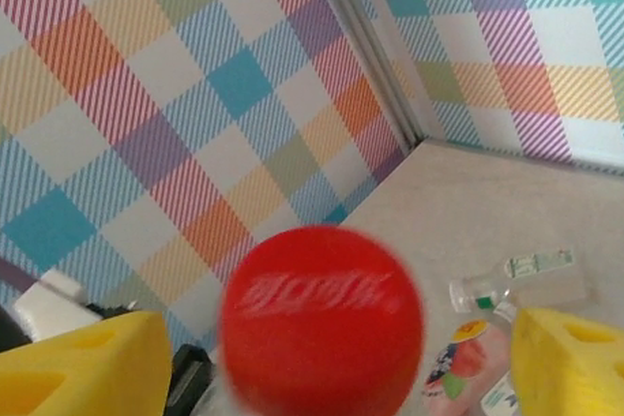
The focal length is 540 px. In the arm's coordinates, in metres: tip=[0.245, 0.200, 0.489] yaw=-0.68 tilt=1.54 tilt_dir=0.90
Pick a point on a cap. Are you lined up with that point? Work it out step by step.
Cap: pixel (322, 332)
Spot straight below the gripper: (379, 399)
Offset right in the picture ~ -0.007 m
Offset up in the picture ~ 0.011 m
Picture right, in the arm's axes = (cos(yaw), sin(yaw)) = (cos(-0.68), sin(-0.68)) = (0.778, -0.629)
Picture up, in the arm's axes = (-sin(yaw), cos(yaw)) = (0.629, 0.778)
Move = offset right * picture right + offset up * picture up = -0.007 * (0.778, -0.629) + 0.011 * (0.629, 0.778) = (0.001, 0.013) m
Goal = tip + move = (0.245, 0.200) + (0.001, 0.013) = (0.246, 0.213) m
Distance to move = sqrt(0.001**2 + 0.013**2) = 0.013 m
Lined up (within 0.02 m)? 0.013 < 0.02, so yes
